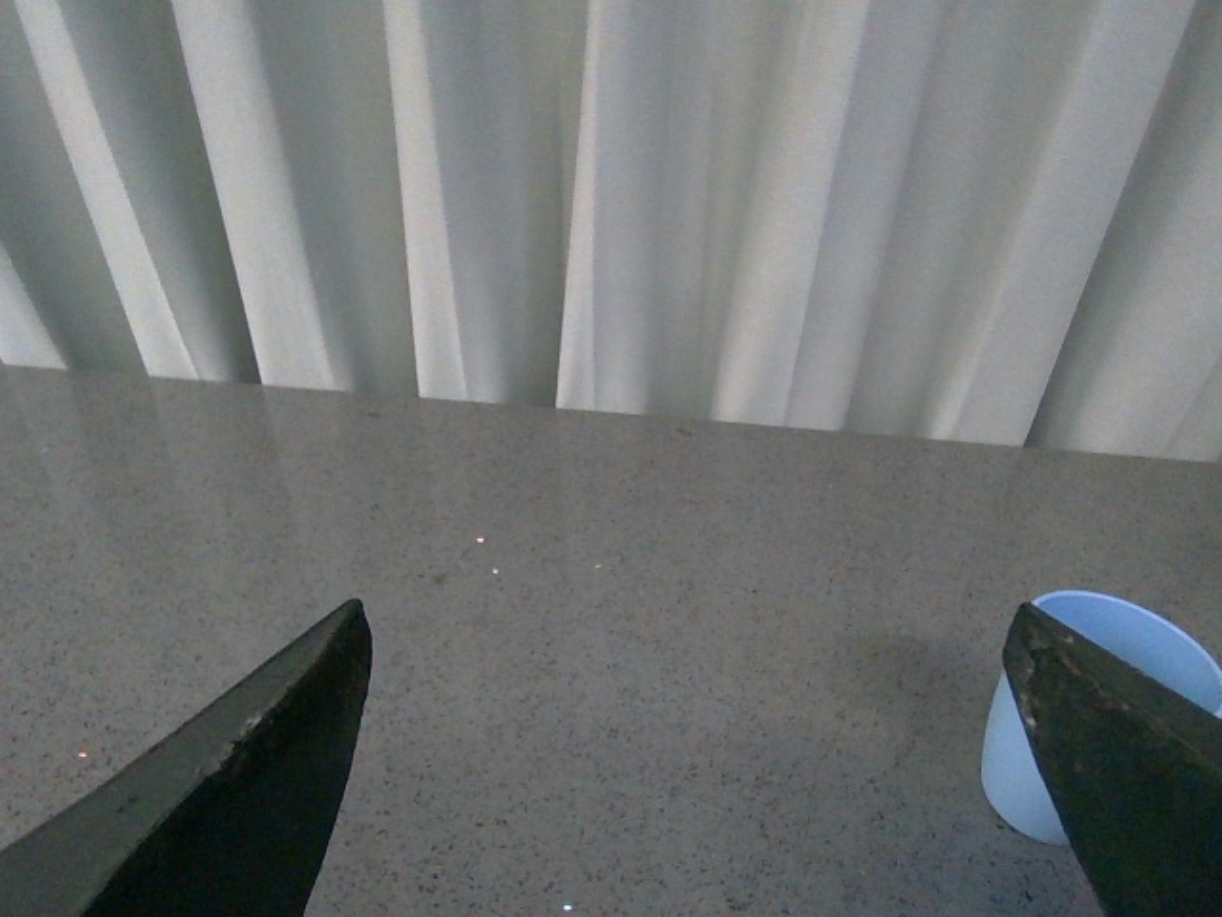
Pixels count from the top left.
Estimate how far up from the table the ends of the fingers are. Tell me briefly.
The drop is 25.2 centimeters.
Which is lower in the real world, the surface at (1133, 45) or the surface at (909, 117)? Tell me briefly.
The surface at (909, 117) is lower.
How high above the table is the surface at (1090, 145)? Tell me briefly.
Its height is 24.9 centimeters.
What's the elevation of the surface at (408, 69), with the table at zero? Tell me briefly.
Its height is 28.3 centimeters.
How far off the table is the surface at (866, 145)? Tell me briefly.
Its height is 24.1 centimeters.
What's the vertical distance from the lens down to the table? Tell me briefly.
The camera is at 32.2 centimeters.
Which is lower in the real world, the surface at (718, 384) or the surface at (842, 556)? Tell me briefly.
It's the surface at (842, 556).
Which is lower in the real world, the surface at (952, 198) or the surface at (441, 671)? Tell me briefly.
The surface at (441, 671) is lower.
